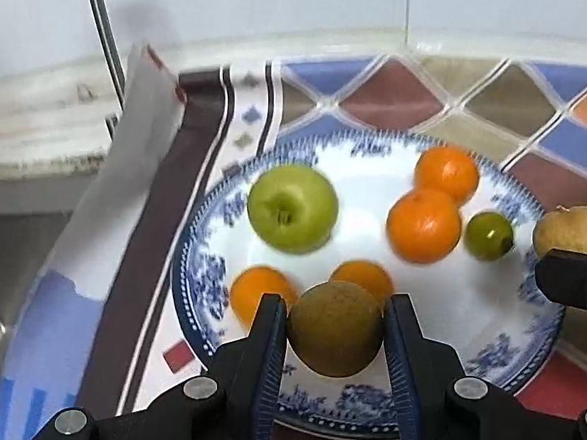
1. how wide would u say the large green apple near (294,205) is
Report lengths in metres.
0.048m
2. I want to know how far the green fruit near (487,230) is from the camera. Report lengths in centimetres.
It's about 22.8cm away.
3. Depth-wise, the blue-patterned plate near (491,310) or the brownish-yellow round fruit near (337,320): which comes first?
The nearer one is the brownish-yellow round fruit.
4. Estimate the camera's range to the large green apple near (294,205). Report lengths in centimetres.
22.4cm from the camera.
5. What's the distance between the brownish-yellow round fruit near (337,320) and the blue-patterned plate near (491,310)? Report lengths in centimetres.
approx 13.2cm
